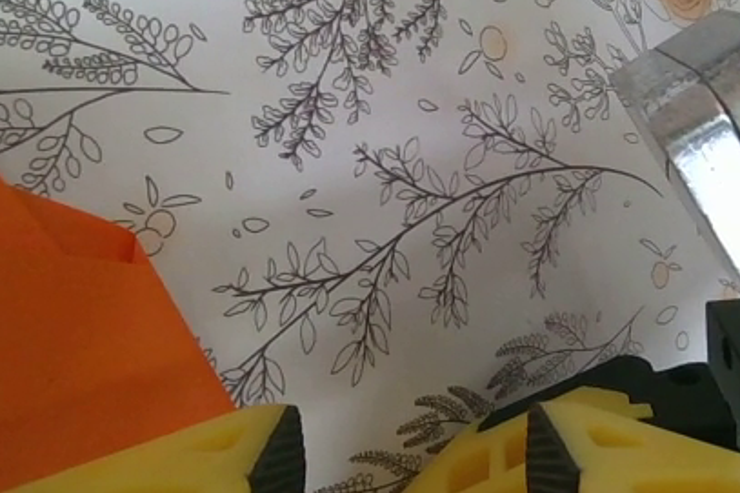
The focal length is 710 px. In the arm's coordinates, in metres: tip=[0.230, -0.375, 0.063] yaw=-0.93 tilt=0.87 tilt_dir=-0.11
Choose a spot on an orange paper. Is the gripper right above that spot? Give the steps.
Orange paper: at (6, 344)
Where the gripper would land: (253, 391)
Gap right in the picture ≈ -0.044 m
Gap up in the picture ≈ 0.011 m
Picture right, in the arm's axes = (cos(yaw), sin(yaw)) = (cos(-0.93), sin(-0.93)) = (0.598, -0.802)
Picture up, in the arm's axes = (-sin(yaw), cos(yaw)) = (0.802, 0.598)
Move = gap right × picture right + gap up × picture up = -0.044 × (0.598, -0.802) + 0.011 × (0.802, 0.598) = (-0.017, 0.042) m
Goal = tip + move = (0.230, -0.375) + (-0.017, 0.042) = (0.213, -0.333) m
Distance to move = √((-0.017)² + 0.042²) = 0.045 m
Lined up (within 0.02 m)? 0.045 ≥ 0.02, so no
